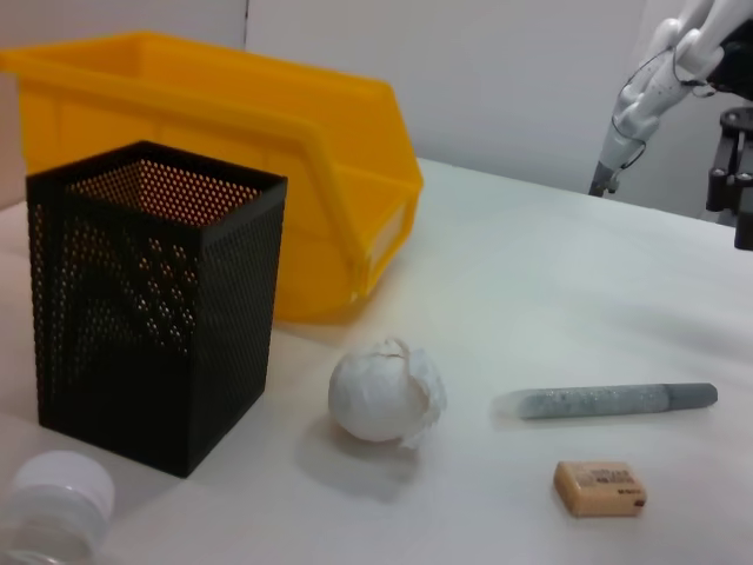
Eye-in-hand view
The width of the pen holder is 0.097 metres.
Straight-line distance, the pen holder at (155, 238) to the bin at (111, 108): 0.161 metres.
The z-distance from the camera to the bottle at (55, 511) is 0.215 metres.
